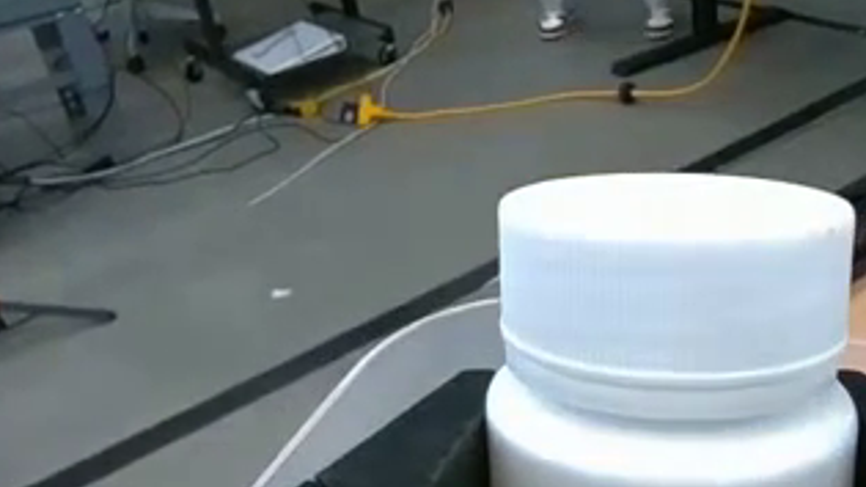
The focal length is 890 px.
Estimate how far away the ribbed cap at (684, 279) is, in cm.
9.2
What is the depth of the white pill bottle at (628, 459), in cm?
9.1
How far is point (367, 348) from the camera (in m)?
1.619
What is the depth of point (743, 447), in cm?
8.8
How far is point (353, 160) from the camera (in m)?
2.309
